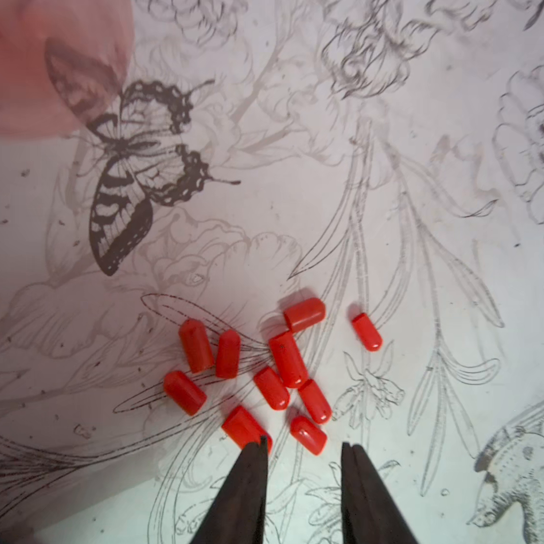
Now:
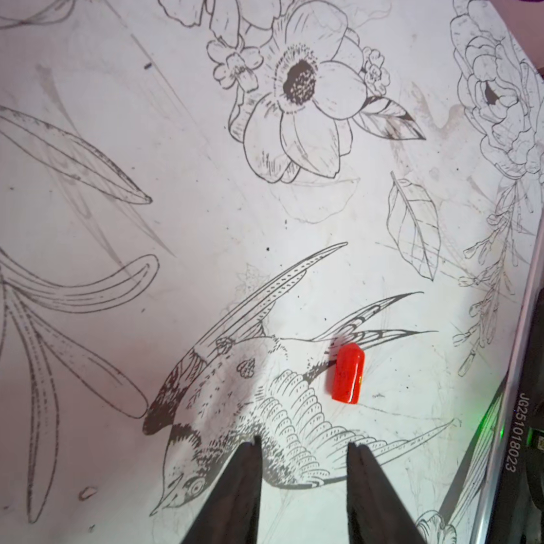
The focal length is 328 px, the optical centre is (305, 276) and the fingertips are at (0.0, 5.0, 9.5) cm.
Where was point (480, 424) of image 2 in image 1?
out of view
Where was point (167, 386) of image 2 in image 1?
[489, 444]
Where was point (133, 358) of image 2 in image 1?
[478, 420]
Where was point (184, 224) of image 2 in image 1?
[515, 345]
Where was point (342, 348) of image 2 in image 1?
out of view
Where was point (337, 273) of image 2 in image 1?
out of view
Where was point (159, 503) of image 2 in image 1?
[472, 519]
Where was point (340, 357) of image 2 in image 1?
out of view
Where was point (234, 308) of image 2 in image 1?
[529, 408]
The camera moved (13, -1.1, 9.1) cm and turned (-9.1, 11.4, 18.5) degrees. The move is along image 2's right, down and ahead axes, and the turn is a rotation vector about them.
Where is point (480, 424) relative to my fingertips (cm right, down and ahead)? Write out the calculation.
Match in image 1: out of view, so can't triangulate
Depth ≈ 19.4 cm
Right of the camera ≈ 10.4 cm
Down from the camera ≈ 8.2 cm
Offset = (right, down, depth) − fingertips = (10.4, 8.2, 19.4) − (0.0, 5.0, 9.5) = (10.4, 3.2, 9.9) cm
If I closed now, would that point be between the fingertips? no
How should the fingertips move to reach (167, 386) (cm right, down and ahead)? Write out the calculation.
Match in image 1: (489, 444)
Lens distortion: small
Without the rotation = (489, 444) rotated by (9.1, -11.4, -18.5) degrees = (434, 325)
Parallax in x = 434 − 167 = 267 px
Pixels from centre = 434 − 305 = 129 px
Depth = (focal length × move right − pixels from centre × move ahead) / parallax = (328 × 13 − 129 × 9.1) / 267 = (4264 − 1173.9) / 267 = 3090.1 / 267 = 11.6 cm
Right of the camera ≈ -4.9 cm
Down from the camera ≈ 3.6 cm
Offset = (right, down, depth) − fingertips = (-4.9, 3.6, 11.6) − (0.0, 5.0, 9.5) = (-4.9, -1.4, 2.1) cm
If I closed now, would that point be between the fingertips? no
